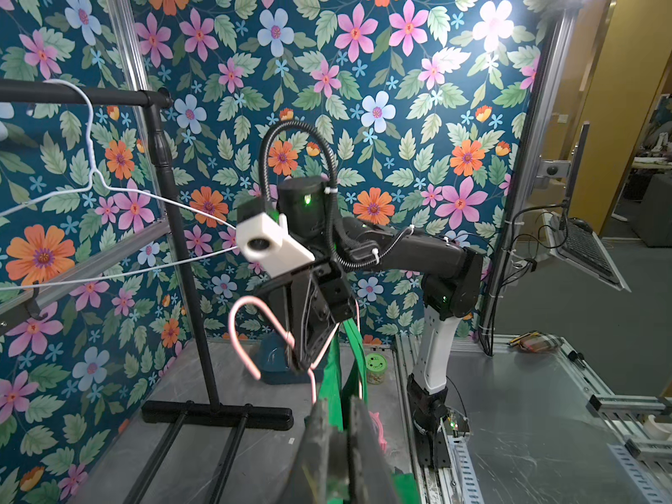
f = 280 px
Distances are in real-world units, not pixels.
Q: Distance from the spot at pixel (363, 211) to the spot at pixel (20, 419)? Roughly is fine. Reply in plain English.
A: A straight line from the spot at pixel (20, 419) to the spot at pixel (363, 211) would be 0.85 m long.
Q: Give me the range from the camera to the spot at pixel (363, 211). Roughly is fine. Reply in plain English.
A: The camera is separated from the spot at pixel (363, 211) by 0.87 m.
Q: which one closer to camera, the spot at pixel (355, 229) or the spot at pixel (556, 80)? Reply in plain English.
A: Weighing the spot at pixel (355, 229) against the spot at pixel (556, 80) for camera distance, the nearer is the spot at pixel (355, 229).
